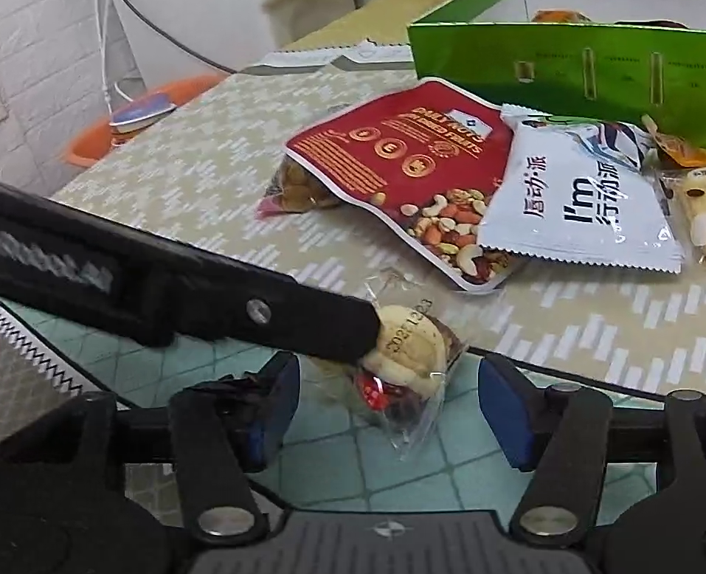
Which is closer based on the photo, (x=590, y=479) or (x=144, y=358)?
(x=590, y=479)

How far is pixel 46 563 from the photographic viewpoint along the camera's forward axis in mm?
46

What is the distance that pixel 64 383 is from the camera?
0.237 m

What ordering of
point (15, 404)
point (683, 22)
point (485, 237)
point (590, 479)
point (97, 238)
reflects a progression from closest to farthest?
point (590, 479), point (97, 238), point (485, 237), point (15, 404), point (683, 22)

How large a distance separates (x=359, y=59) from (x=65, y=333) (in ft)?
1.201

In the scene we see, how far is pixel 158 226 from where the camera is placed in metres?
0.333

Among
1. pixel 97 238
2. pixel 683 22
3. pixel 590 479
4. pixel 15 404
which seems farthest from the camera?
pixel 683 22

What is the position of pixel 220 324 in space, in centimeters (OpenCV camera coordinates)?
(-2.6, 0.8, 10.7)

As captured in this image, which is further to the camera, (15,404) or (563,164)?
(15,404)

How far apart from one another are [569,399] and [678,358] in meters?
0.100

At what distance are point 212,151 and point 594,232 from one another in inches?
11.60

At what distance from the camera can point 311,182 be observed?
29.1 centimetres

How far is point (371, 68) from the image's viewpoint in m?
0.464

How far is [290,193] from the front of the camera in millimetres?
294

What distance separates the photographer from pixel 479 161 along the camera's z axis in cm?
24.6

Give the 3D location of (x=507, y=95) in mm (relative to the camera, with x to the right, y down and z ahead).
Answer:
(88, -108, 291)

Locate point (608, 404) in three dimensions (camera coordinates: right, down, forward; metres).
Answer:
(0.045, 0.022, 0.089)

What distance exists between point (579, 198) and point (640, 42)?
0.102 metres

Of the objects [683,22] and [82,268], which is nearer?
[82,268]

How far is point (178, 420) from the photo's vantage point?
0.286 ft

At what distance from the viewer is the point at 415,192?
0.233 m

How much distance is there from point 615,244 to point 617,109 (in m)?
0.109

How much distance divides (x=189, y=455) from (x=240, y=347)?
0.152 meters
